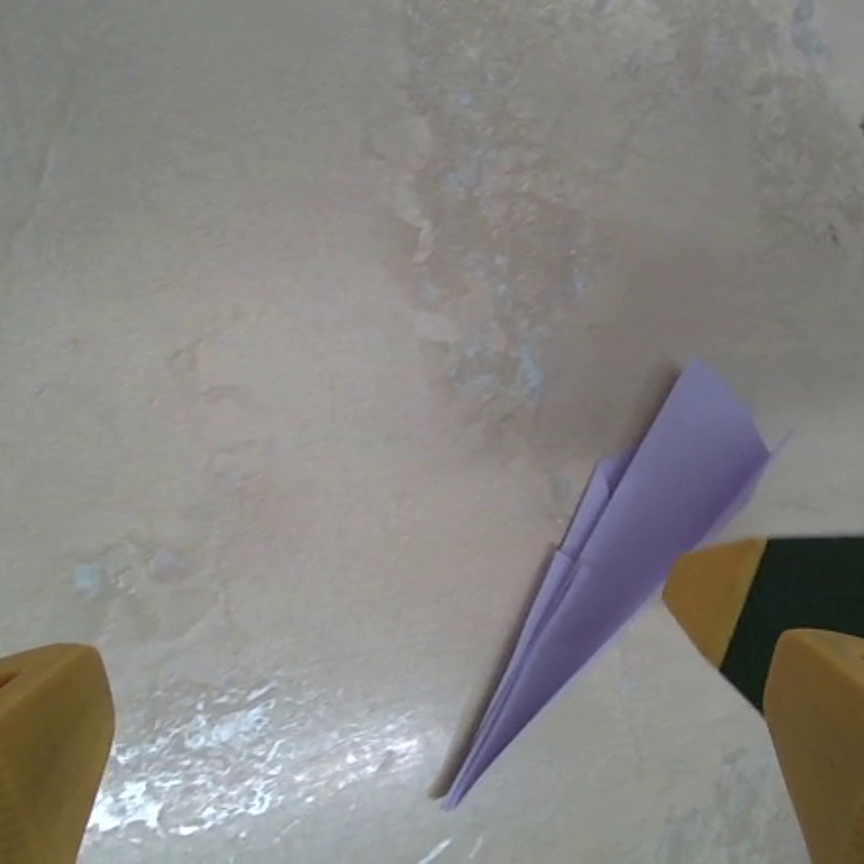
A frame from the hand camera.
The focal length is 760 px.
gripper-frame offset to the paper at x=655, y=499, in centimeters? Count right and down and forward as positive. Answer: 9.3, 10.5, 19.3
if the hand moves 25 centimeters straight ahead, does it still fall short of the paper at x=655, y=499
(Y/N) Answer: N
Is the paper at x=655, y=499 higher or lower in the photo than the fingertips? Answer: higher
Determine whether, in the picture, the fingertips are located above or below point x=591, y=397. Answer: below
